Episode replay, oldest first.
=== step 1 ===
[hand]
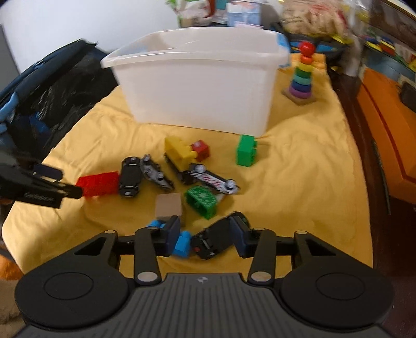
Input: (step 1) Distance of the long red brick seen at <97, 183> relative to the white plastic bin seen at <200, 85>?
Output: 19.4 cm
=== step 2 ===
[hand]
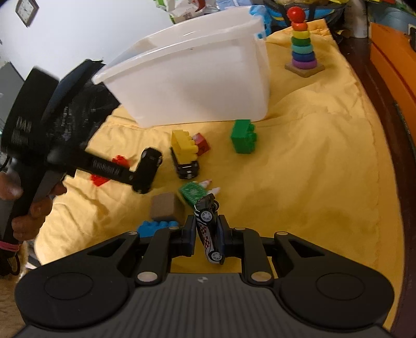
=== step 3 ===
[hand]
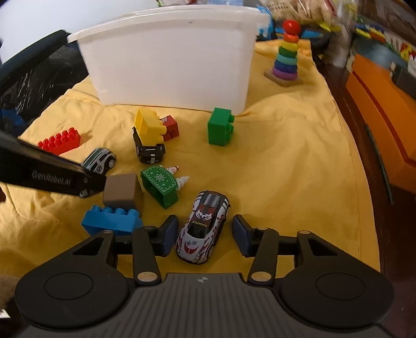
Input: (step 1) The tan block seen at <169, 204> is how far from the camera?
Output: 21.1 cm
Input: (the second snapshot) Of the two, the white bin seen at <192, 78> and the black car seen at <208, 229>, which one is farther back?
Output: the white bin
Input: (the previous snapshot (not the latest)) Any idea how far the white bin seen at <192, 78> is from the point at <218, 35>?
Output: 7.8 cm
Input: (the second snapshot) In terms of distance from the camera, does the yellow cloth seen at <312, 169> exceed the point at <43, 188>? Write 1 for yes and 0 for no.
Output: 1
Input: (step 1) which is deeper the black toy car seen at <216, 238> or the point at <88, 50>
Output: the point at <88, 50>
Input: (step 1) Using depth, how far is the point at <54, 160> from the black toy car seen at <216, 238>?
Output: 35.6 cm
